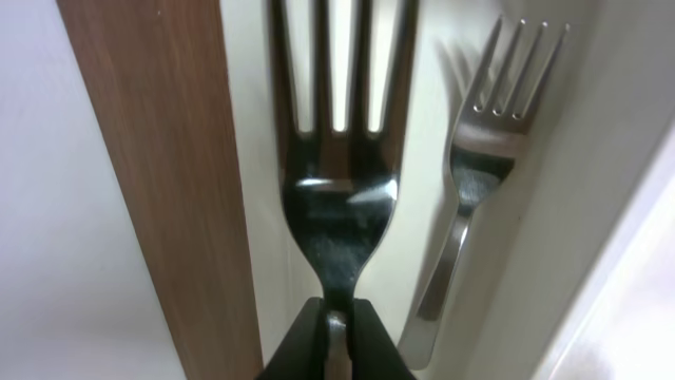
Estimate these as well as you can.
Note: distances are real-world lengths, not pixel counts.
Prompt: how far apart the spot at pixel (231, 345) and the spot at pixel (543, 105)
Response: 11.7 inches

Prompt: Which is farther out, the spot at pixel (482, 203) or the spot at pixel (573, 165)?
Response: The spot at pixel (482, 203)

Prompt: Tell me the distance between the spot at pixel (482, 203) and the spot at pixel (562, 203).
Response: 1.1 inches

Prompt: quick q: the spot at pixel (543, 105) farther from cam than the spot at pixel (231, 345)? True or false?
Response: False

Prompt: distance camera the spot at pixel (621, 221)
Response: 4.8 inches

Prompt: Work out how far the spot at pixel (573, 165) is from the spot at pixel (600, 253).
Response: 1.5 inches

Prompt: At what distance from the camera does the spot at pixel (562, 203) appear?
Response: 5.1 inches

